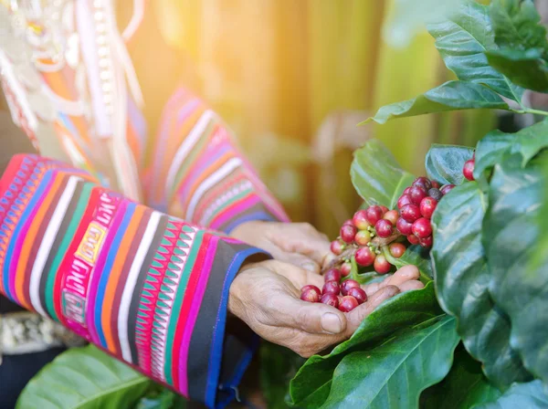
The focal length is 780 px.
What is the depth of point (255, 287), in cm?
76.2
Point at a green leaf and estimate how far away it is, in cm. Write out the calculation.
Position in the image: (471, 284)
Opposite edges: (447, 194), (499, 386)
Size in the image = √((499 - 447)² + (386 - 194)²) = 199 px
Real size ≈ 16.0 cm
Distance from the camera = focal length · real size / size in the image = 780 · 16.0 / 199 = 62.7 cm
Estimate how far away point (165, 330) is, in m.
0.799
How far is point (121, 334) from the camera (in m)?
0.822
